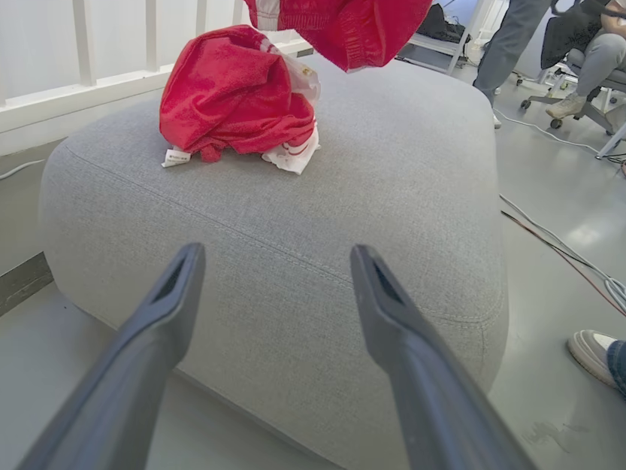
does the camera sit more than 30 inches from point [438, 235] No.
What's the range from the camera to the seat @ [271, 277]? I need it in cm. Estimated at 33.2 centimetres.
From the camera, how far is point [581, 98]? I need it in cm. Roughly 263.7 centimetres.
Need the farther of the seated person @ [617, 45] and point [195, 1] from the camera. The seated person @ [617, 45] is the farther one.
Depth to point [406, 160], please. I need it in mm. The camera is 469 millimetres from point [406, 160].
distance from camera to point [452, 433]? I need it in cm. Around 6.5 centimetres.
